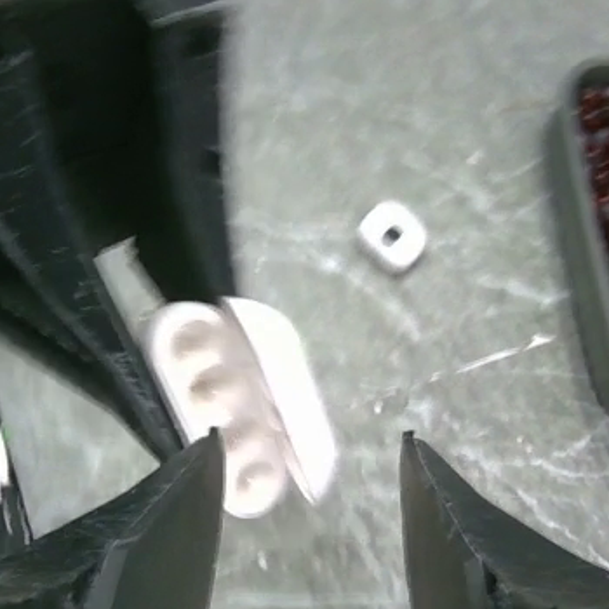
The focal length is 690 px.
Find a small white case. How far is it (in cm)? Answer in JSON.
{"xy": [392, 234], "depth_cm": 55.3}
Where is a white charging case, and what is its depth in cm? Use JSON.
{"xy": [228, 364], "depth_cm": 19.3}
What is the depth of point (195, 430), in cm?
19.1
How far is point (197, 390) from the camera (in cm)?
19.0
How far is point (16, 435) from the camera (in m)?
0.450
